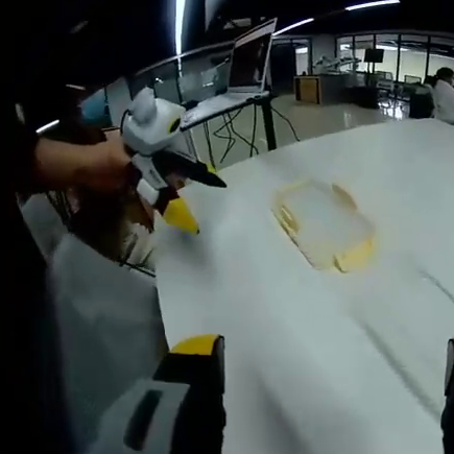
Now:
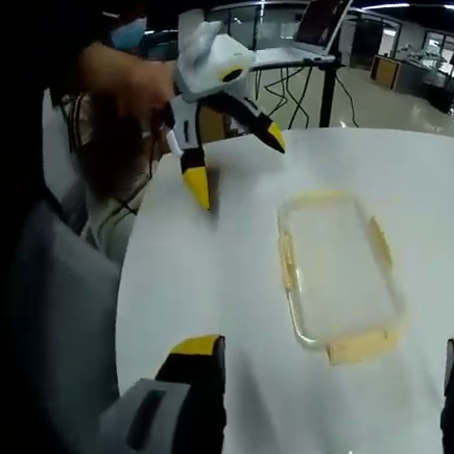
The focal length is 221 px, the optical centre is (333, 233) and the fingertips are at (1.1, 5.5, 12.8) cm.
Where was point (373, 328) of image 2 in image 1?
[359, 243]
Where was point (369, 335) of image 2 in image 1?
[358, 245]
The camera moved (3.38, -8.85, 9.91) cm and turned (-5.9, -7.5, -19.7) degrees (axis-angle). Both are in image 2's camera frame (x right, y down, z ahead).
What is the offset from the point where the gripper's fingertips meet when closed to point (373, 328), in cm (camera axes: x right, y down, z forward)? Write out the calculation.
Match in image 1: (359, 243)
Lens distortion: too large to triangulate
Estimated depth ≈ 19.2 cm
Right of the camera ≈ 3.8 cm
Down from the camera ≈ 8.9 cm
From the fingertips = (right, down, depth) − fingertips = (3.8, 8.9, 19.2) − (1.1, 5.5, 12.8) = (2.7, 3.4, 6.4) cm
If I closed now, would that point be between the fingertips? no
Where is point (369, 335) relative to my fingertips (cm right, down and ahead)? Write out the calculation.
Match in image 1: (358, 245)
Lens distortion: too large to triangulate
Estimated depth ≈ 18.7 cm
Right of the camera ≈ 3.4 cm
Down from the camera ≈ 9.4 cm
From the fingertips = (right, down, depth) − fingertips = (3.4, 9.4, 18.7) − (1.1, 5.5, 12.8) = (2.3, 3.9, 5.9) cm
If I closed now, would that point be between the fingertips? no
